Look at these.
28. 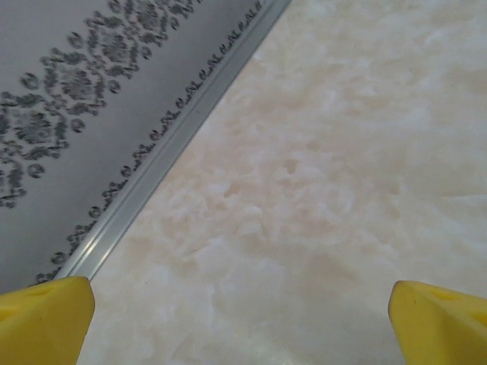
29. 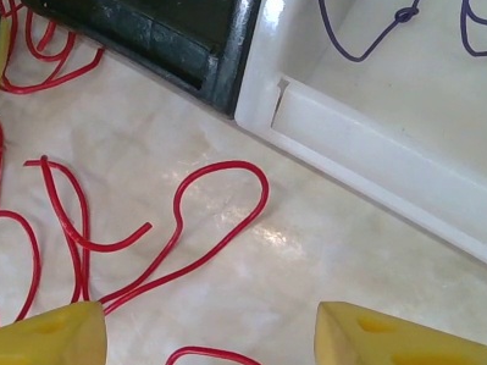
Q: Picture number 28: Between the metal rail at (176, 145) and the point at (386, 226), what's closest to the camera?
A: point at (386, 226)
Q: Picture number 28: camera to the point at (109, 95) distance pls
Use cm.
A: 32.4
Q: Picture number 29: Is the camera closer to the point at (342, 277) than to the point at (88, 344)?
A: No
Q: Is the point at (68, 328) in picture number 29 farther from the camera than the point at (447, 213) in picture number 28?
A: No
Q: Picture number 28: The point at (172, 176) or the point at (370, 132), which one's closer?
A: point at (370, 132)
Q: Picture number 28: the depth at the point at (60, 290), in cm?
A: 8.1
